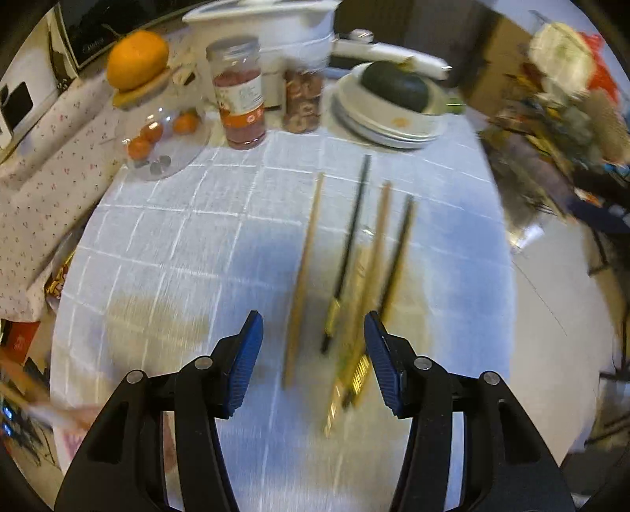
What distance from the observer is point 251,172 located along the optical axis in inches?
10.91

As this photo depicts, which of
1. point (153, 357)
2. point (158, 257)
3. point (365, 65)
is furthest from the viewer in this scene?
point (365, 65)

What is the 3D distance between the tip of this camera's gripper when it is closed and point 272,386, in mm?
111

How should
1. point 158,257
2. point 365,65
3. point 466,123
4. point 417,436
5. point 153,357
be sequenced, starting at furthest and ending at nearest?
1. point 466,123
2. point 365,65
3. point 158,257
4. point 153,357
5. point 417,436

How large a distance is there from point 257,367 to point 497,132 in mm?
618

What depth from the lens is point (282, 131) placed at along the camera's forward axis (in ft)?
1.018

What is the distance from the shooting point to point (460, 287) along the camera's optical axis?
0.244 meters

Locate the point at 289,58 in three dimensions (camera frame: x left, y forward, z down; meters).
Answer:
(0.029, 0.214, -0.235)

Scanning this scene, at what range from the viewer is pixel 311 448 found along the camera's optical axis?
0.571ft

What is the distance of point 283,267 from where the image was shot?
0.238 metres

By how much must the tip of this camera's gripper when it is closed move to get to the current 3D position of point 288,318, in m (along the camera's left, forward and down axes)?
(0.024, 0.090, 0.021)

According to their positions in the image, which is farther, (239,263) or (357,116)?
(357,116)

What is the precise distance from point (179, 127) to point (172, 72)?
0.330 feet

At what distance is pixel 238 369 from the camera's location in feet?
0.262

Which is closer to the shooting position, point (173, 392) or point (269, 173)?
point (173, 392)

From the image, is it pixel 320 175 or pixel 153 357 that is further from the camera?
pixel 320 175

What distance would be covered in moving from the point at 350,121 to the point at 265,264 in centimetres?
22.6

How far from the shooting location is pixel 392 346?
0.291 ft

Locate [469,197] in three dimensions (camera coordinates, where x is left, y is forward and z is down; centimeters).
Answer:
(-22.6, 29.4, -8.8)

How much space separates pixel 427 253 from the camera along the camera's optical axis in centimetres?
25.6

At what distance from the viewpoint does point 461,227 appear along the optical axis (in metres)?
0.274

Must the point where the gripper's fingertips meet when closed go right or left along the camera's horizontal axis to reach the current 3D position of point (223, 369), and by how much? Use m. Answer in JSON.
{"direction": "left", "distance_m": 0.032}

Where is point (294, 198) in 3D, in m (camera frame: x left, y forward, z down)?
(0.023, 0.267, -0.067)

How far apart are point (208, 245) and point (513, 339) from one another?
15.34 inches

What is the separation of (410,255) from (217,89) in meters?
0.285

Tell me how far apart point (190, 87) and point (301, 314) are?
0.326 metres

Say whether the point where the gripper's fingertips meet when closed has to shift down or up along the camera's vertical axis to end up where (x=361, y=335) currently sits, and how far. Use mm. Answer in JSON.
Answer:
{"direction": "down", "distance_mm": 38}
